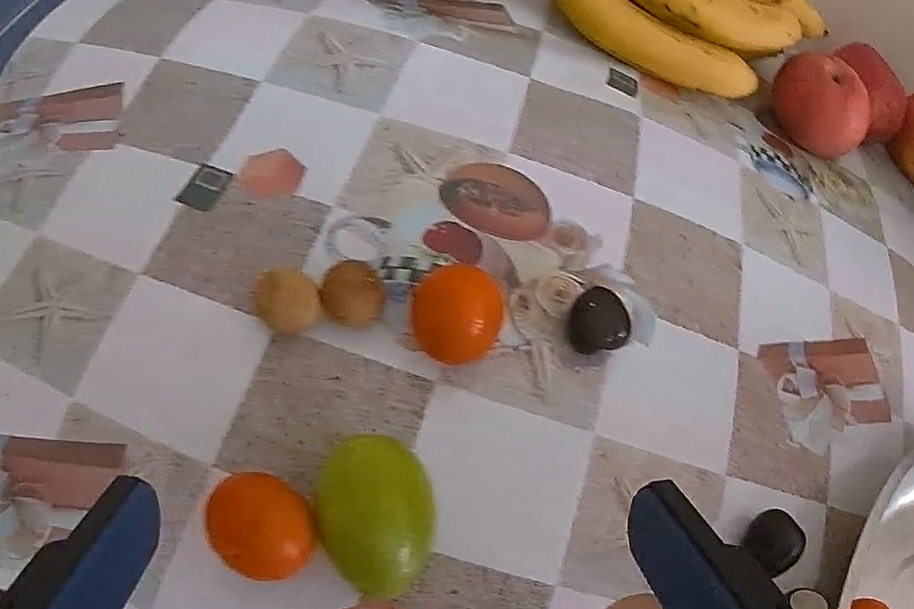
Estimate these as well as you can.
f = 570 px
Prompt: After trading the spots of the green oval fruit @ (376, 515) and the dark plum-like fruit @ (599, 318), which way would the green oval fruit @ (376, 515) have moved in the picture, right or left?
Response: right

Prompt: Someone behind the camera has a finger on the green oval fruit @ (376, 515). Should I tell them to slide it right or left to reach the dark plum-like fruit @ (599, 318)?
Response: right

